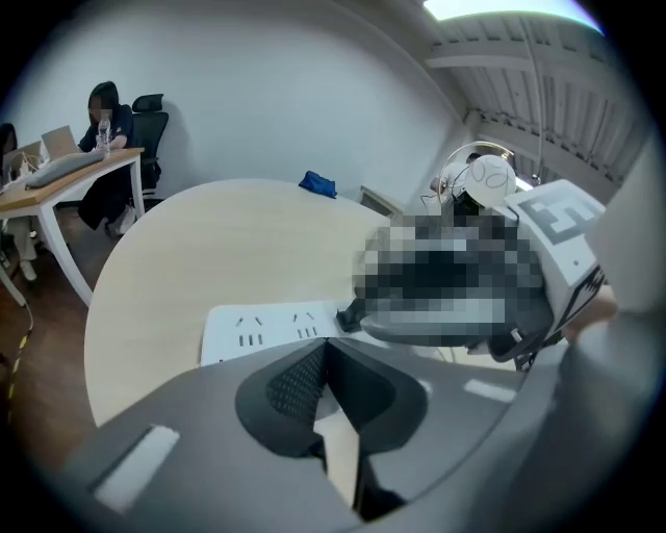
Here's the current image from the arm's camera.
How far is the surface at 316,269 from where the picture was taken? Roughly 22.5 centimeters.
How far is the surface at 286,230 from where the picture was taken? Roughly 28.0 centimeters.
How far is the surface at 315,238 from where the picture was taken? Roughly 29.6 centimeters.
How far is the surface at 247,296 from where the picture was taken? Roughly 14.6 centimeters.
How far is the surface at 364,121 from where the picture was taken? Roughly 137.6 centimeters.
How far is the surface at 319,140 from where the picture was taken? Roughly 138.5 centimeters.
